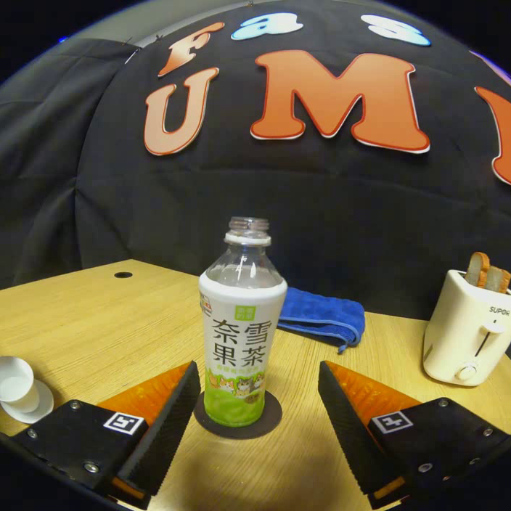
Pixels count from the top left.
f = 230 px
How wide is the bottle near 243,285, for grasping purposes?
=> Somewhere near 4.0 cm.
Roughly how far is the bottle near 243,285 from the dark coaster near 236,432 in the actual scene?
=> They're about 13.7 cm apart.
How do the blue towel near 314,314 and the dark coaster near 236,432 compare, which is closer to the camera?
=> I'd say the dark coaster.
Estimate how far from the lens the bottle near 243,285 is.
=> 11.2 cm, roughly.
